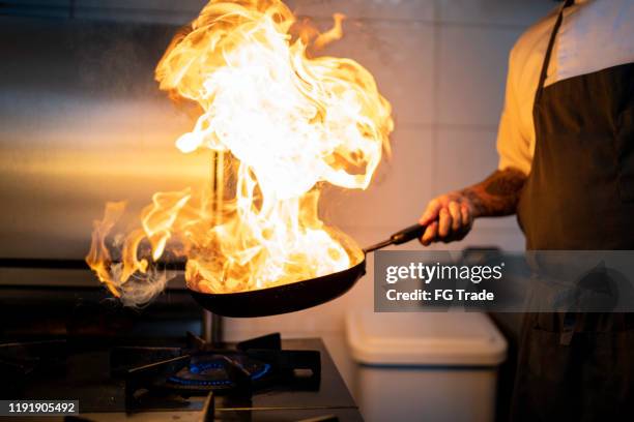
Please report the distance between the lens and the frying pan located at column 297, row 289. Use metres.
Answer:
Estimated at 1.460 metres.
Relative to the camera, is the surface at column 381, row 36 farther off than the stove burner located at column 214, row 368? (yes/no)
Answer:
yes
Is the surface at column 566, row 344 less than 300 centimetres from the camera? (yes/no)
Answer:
yes
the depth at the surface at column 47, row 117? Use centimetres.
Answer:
Somewhere near 185.4 centimetres.
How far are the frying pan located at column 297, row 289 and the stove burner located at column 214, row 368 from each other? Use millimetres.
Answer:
That's roughly 234 millimetres.
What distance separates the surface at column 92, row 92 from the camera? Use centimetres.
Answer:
186.2 centimetres, roughly.
